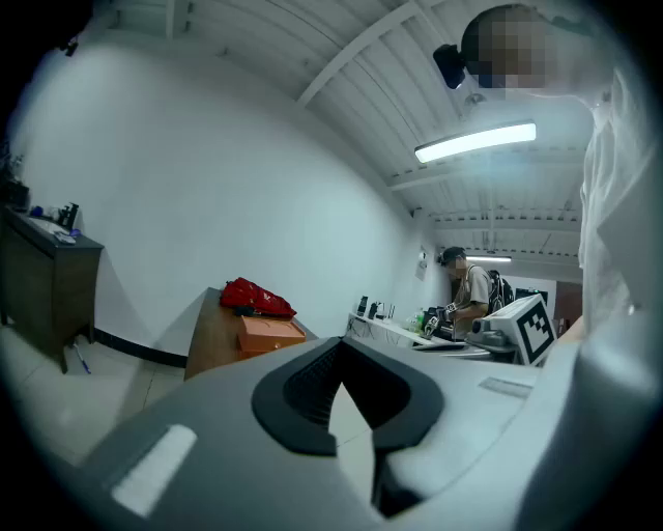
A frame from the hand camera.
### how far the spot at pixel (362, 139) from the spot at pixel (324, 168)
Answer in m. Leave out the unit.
0.79

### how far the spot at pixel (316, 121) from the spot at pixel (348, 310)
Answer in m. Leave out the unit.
2.27

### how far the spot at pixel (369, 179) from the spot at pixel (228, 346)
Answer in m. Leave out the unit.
2.28

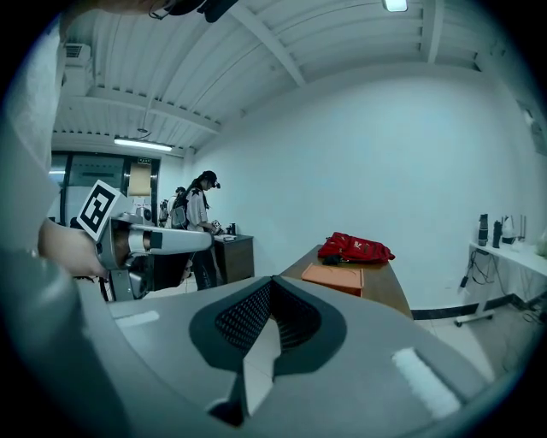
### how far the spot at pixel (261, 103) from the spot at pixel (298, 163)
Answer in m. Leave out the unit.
1.24

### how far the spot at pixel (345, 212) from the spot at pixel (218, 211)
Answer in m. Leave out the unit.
2.03

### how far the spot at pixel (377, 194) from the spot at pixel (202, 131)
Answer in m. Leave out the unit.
3.18

